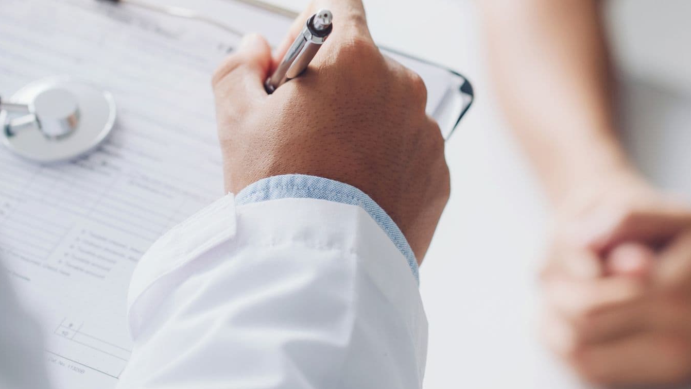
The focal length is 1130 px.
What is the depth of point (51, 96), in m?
0.503
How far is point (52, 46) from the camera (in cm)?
51.9
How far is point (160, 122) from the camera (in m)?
0.506
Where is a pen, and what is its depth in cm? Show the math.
Position in the image: (301, 50)
Edges: (268, 94), (330, 12)
Span in pixels = sqrt((330 - 268)^2 + (94 - 12)^2) = 103 px
Physical span ≈ 4.1 cm
Depth = focal length * physical span / span in pixels = 1130 * 4.1 / 103 = 45.0 cm
